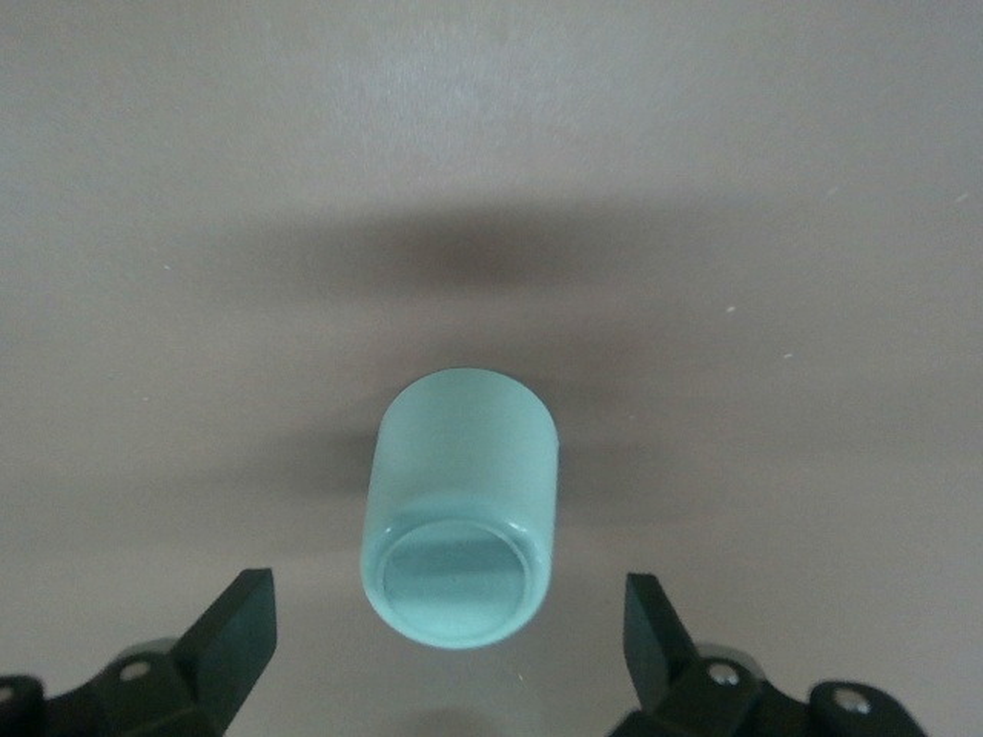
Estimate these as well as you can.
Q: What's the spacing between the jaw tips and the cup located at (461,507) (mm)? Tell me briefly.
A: The distance separating the cup located at (461,507) from the fingertips is 22 mm.
